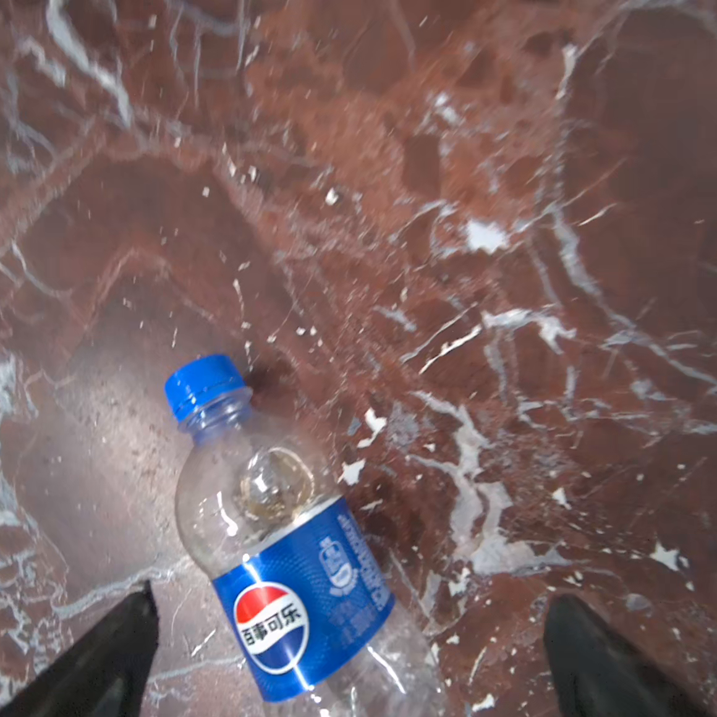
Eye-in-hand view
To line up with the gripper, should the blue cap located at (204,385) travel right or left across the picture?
right
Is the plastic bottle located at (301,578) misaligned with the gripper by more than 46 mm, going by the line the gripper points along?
no
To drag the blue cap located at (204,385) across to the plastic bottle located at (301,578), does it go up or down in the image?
down
